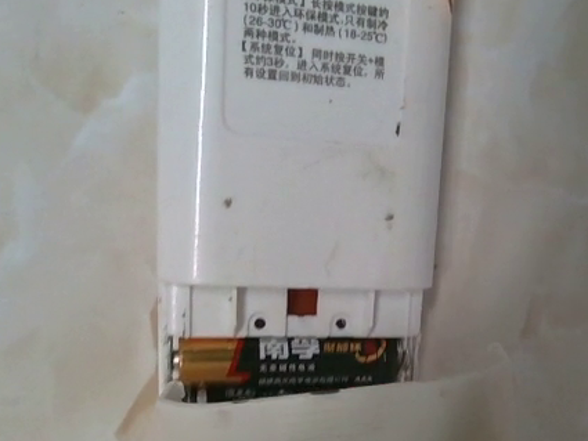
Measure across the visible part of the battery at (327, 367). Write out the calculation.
True size ≈ 4.5 cm
Edges: (179, 370), (408, 366)
Size in pixels = sqrt((408 - 179)^2 + (370 - 366)^2) = 229 px
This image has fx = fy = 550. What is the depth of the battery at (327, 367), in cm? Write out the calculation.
Depth = focal length * true size / size in pixels = 550 * 4.5 / 229 = 10.8 cm
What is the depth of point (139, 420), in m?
0.113
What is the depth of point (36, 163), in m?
0.101
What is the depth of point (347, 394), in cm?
7.8
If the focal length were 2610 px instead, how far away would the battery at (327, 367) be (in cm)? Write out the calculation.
Depth = focal length * true size / size in pixels = 2610 * 4.5 / 229 = 51.3 cm
